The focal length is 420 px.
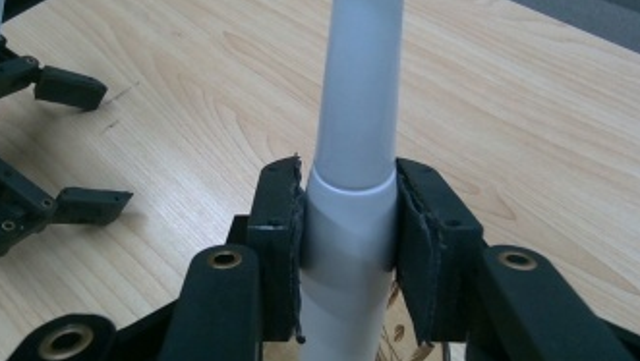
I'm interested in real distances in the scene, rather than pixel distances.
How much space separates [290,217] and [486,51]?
11.75 inches

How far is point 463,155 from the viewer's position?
0.275 m

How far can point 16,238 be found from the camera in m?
0.194

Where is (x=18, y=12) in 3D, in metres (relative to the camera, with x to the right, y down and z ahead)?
(-0.932, -0.520, 1.247)

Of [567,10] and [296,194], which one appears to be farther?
[567,10]

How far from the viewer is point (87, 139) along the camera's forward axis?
0.932 feet

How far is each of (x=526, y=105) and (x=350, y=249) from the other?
0.847 feet

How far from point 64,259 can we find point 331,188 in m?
0.219

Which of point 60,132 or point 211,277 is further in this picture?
point 60,132

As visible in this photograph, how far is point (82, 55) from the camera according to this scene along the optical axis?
326 mm

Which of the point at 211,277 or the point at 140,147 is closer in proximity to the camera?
the point at 211,277

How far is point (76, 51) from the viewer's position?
32.9 cm

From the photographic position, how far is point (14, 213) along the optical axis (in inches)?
7.87

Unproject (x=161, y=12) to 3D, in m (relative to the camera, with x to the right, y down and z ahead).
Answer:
(-0.136, -0.144, 0.351)

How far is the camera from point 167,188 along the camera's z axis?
26.4cm

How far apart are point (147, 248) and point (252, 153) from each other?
8.7 cm

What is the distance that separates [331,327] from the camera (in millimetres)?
102

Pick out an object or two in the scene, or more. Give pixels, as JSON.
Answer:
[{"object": "clear glass", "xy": [403, 348]}]
